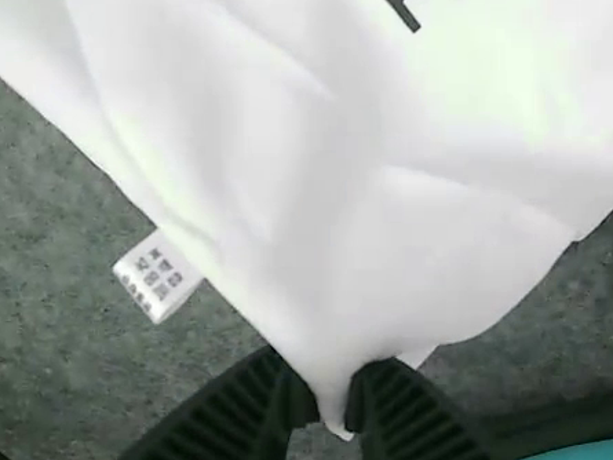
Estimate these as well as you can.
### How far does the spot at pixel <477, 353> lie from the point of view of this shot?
approx. 213 millimeters

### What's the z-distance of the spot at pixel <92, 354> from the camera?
approx. 233 millimeters

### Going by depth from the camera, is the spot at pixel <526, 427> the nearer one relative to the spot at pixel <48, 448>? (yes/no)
yes

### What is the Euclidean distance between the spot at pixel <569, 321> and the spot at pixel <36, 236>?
approx. 180 millimeters

